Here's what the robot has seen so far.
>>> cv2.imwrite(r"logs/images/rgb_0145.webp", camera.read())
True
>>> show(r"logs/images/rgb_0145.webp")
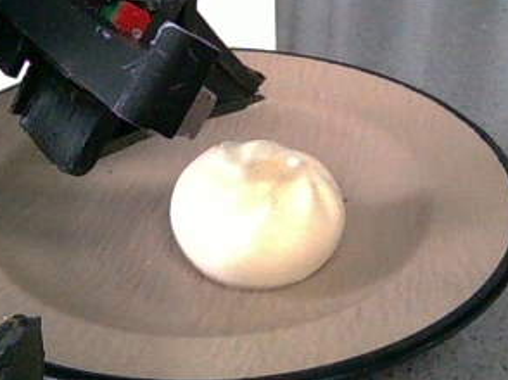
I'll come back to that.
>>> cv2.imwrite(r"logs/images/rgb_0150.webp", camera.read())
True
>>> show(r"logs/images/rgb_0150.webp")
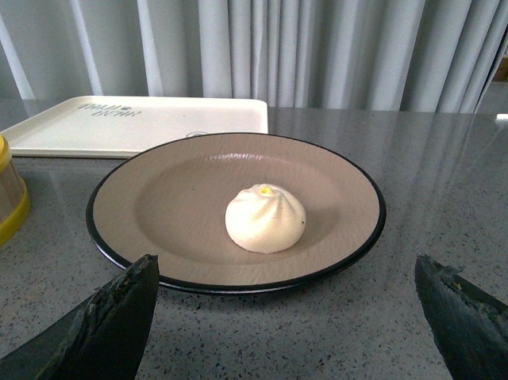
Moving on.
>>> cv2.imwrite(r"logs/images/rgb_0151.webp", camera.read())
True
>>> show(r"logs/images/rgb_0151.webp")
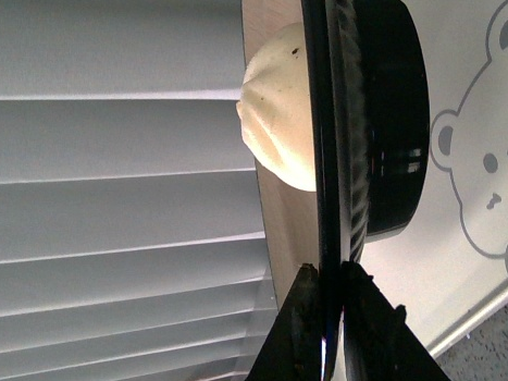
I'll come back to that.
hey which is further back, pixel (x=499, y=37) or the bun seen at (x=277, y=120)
pixel (x=499, y=37)

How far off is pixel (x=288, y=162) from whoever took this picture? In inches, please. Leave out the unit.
5.3

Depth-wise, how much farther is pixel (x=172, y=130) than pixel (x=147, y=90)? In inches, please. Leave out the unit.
3.3

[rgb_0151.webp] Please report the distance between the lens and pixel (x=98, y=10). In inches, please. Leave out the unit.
14.2

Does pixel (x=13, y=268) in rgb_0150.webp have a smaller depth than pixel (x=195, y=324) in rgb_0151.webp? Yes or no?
Yes

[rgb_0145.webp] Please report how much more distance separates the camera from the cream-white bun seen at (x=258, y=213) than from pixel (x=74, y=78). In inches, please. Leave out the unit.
1.8

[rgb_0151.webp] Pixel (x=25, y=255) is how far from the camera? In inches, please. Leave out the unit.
22.3

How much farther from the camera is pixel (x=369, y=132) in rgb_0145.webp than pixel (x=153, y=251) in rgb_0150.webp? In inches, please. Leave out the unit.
4.1

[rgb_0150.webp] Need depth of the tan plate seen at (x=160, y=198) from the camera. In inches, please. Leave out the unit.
10.6

